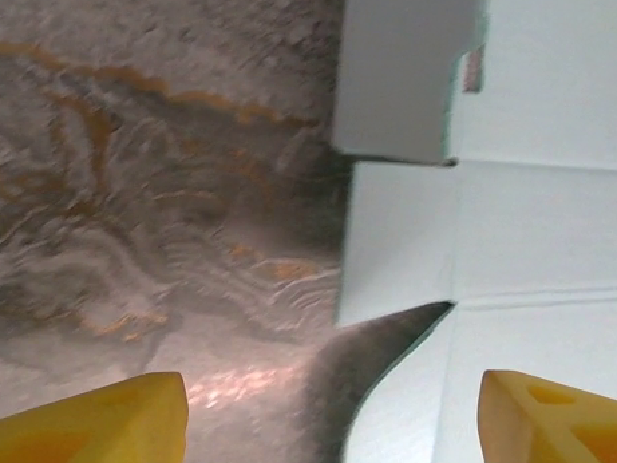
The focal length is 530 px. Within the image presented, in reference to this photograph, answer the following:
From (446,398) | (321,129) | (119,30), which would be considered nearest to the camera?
(119,30)

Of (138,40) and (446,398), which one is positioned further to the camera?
(446,398)

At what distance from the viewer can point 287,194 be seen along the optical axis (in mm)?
125

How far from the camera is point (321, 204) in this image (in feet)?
0.422

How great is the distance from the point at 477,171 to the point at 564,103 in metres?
0.035

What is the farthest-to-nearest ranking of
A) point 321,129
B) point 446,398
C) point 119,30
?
point 446,398 → point 321,129 → point 119,30

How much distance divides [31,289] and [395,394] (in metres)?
0.097

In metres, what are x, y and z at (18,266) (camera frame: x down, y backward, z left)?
(0.007, -0.108, 0.059)

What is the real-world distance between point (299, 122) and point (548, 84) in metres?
0.076

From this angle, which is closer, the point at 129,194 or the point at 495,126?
the point at 129,194

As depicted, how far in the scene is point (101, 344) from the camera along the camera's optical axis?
0.386ft

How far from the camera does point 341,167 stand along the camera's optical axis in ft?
0.421

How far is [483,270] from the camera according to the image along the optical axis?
0.499 ft

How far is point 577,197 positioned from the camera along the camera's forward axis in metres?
0.159

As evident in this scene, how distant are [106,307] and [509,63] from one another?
0.390 feet

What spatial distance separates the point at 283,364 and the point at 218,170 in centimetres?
5.2

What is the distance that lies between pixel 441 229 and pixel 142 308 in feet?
0.250

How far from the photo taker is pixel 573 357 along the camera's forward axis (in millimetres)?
175

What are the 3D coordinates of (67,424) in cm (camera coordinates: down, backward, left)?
(2.6, -7.4, 3.3)

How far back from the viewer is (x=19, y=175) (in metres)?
0.104

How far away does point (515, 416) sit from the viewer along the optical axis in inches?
3.02

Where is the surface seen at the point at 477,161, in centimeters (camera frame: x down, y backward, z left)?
(-1.9, -14.2, -4.6)
